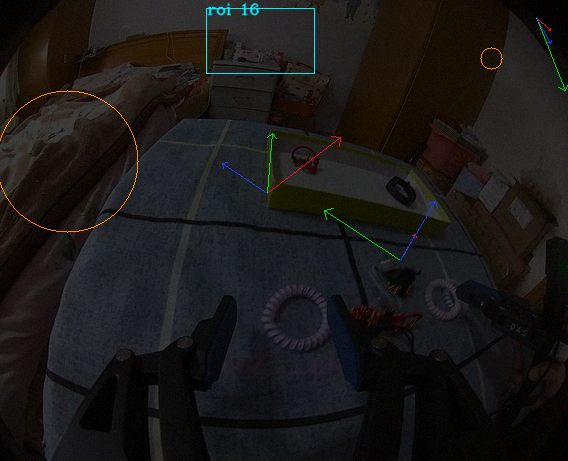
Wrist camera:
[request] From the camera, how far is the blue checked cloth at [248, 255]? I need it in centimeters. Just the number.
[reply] 18.0
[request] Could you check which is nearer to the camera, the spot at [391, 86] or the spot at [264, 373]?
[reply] spot at [264, 373]
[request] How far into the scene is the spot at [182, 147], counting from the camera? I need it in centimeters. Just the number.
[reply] 27.4
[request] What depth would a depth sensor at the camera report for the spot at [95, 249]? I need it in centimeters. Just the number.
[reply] 13.8
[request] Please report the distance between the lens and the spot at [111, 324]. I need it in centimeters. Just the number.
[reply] 11.1
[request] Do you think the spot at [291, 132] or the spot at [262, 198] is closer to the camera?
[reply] spot at [262, 198]
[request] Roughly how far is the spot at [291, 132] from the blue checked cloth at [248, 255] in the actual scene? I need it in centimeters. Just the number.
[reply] 31.2
